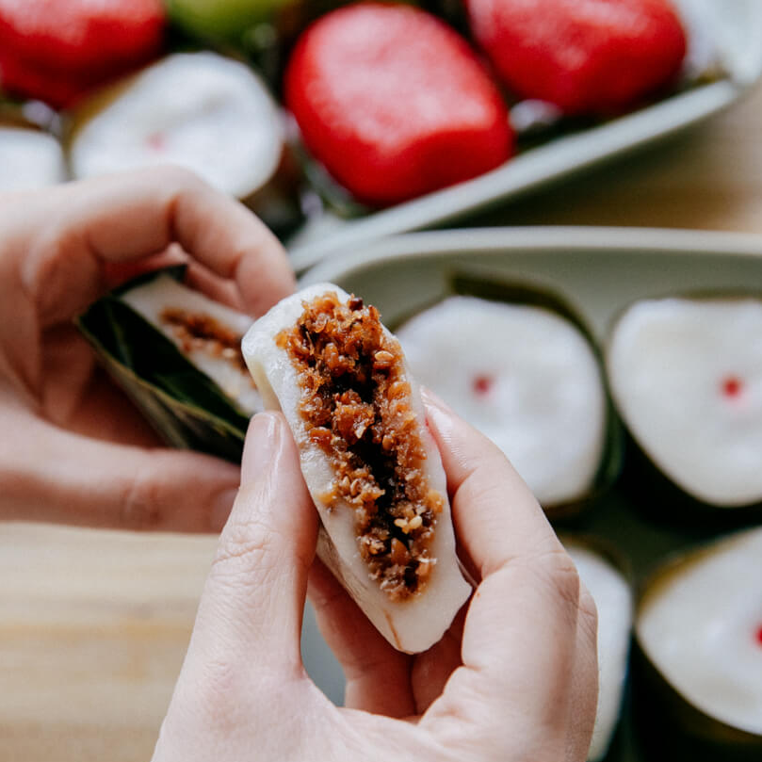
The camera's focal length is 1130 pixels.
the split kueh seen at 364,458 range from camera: 8in.
